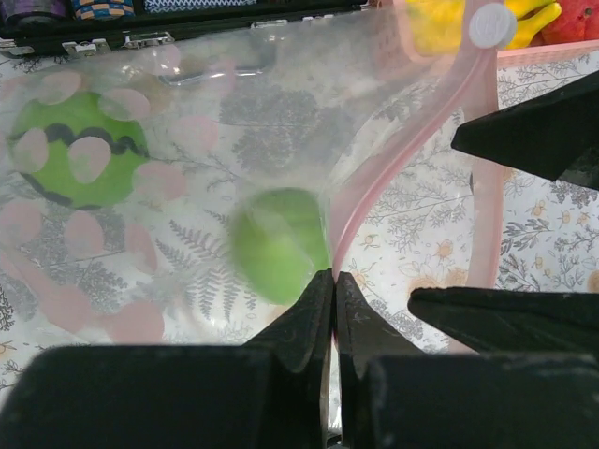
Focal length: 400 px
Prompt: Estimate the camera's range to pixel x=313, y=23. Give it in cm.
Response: About 35.1 centimetres

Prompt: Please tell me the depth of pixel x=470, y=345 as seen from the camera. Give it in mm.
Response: About 124 millimetres

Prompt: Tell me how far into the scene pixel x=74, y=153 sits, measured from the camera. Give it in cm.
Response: About 33.8 centimetres

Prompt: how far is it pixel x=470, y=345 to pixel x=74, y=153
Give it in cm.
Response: About 33.0 centimetres

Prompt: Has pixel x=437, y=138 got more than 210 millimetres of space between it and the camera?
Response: Yes

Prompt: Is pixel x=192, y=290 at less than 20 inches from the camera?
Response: Yes

